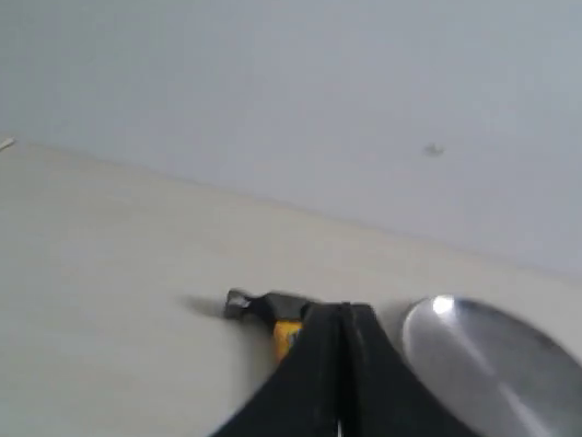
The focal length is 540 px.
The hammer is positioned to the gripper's left.
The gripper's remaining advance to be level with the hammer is 31.1 centimeters.
